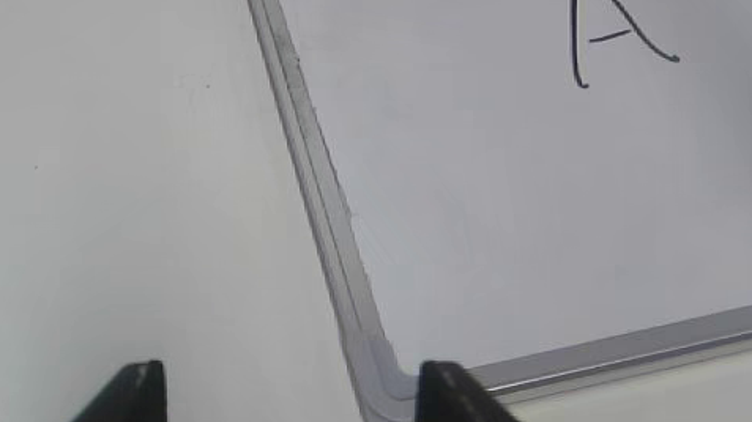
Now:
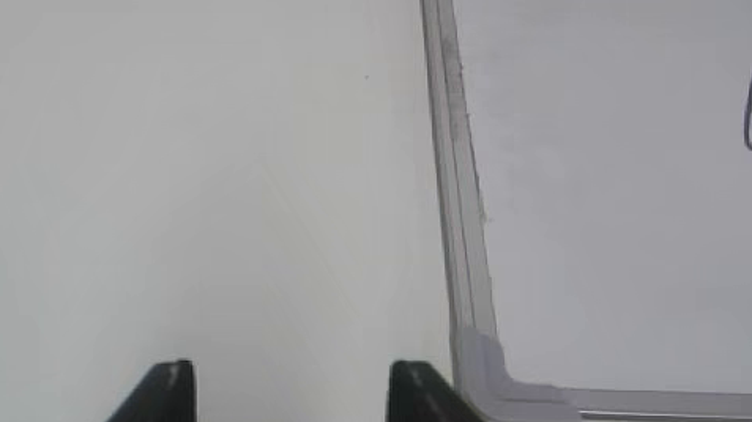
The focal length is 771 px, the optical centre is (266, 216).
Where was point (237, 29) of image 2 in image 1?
[63, 62]
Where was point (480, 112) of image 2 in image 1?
[324, 103]
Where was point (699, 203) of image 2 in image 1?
[544, 152]
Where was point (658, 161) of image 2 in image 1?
[499, 117]
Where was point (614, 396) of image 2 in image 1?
[502, 367]
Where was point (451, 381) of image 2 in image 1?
[350, 391]
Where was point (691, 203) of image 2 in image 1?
[537, 153]
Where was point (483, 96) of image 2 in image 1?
[324, 85]
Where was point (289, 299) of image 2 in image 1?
[175, 346]
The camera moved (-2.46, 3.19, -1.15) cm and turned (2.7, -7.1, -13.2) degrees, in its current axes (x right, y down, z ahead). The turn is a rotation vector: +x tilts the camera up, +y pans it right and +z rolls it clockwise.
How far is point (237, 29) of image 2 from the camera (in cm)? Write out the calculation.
Same point in image 1: (63, 62)
Lens distortion: small
Without the rotation = (63, 62) rotated by (-2.7, 7.1, 13.2) degrees = (198, 72)
Disparity in y = 72 - 29 = 43 px
Pixels from centre = 72 - 216 = -144 px
Depth = (focal length × move down - pixels from centre × move ahead) / disparity = (771 × 3.19 - (-144) × (-1.15)) / 43 = (2459.49 - 165.6) / 43 = 2293.89 / 43 = 53.3 cm
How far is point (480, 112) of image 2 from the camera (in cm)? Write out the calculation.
Same point in image 1: (324, 103)
Lens distortion: small
Without the rotation = (324, 103) rotated by (-2.7, 7.1, 13.2) degrees = (441, 165)
Disparity in y = 165 - 112 = 53 px
Pixels from centre = 165 - 216 = -51 px
Depth = (focal length × move down - pixels from centre × move ahead) / disparity = (771 × 3.19 - (-51) × (-1.15)) / 53 = (2459.49 - 58.65) / 53 = 2400.84 / 53 = 45.3 cm
